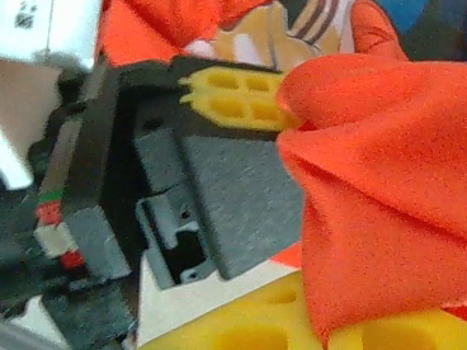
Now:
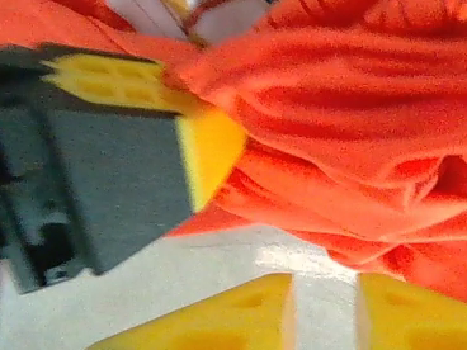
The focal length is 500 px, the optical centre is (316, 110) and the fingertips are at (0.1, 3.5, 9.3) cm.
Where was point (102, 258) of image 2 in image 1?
[229, 265]
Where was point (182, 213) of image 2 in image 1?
[296, 232]
